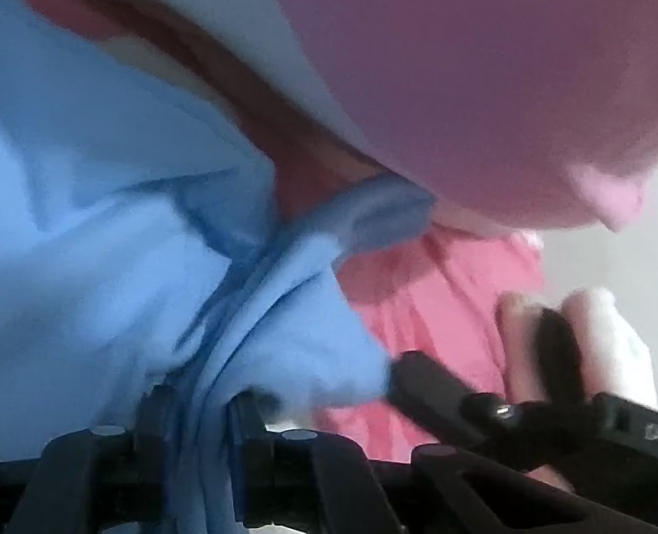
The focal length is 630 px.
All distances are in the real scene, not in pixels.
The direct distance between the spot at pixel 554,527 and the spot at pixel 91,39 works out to 156 millimeters.
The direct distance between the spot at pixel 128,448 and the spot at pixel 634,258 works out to 1274 millimeters.
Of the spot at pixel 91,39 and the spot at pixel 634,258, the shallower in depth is the spot at pixel 91,39.
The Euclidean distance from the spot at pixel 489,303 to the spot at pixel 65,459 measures 358 millimeters.
